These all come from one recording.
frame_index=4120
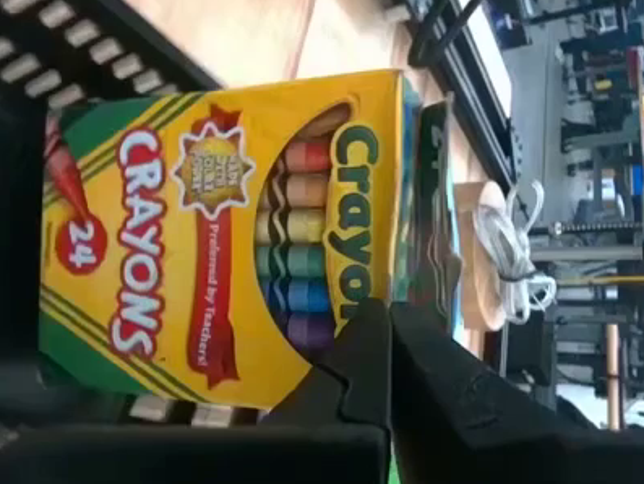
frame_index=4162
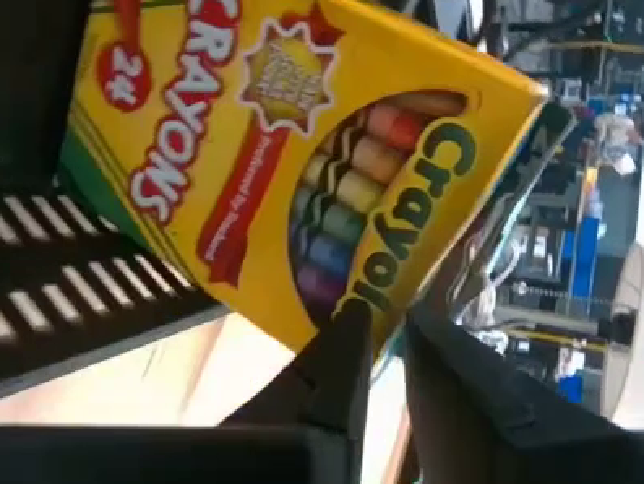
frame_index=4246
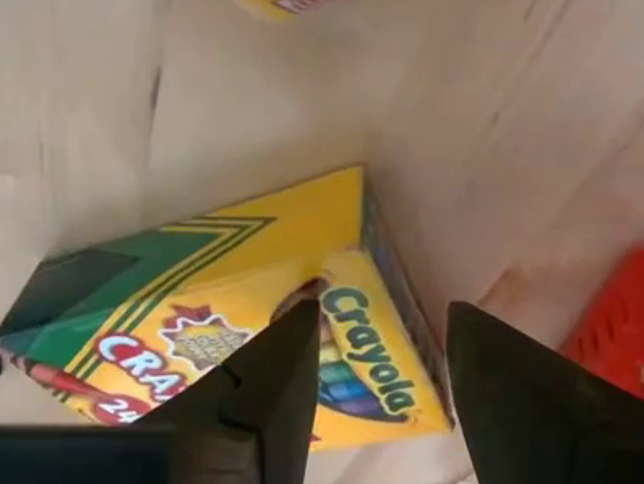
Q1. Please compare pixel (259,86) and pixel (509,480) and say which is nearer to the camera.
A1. Pixel (509,480)

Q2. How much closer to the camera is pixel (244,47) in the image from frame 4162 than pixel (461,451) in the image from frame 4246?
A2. 0.08 m

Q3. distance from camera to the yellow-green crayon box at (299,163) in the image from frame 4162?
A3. 0.11 m

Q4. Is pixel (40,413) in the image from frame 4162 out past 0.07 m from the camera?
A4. Yep

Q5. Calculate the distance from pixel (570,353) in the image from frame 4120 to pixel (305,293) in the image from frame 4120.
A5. 3.25 m

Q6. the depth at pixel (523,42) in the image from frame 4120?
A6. 3.92 m

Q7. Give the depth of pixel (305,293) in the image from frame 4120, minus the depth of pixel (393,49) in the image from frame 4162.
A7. 0.02 m

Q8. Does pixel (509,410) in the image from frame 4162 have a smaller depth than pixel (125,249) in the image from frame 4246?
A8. Yep

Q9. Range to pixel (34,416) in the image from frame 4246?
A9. 0.21 m

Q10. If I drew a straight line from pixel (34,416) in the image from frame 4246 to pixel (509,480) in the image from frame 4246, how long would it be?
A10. 0.19 m

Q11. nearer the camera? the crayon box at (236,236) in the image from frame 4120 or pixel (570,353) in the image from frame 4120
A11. The crayon box at (236,236) in the image from frame 4120

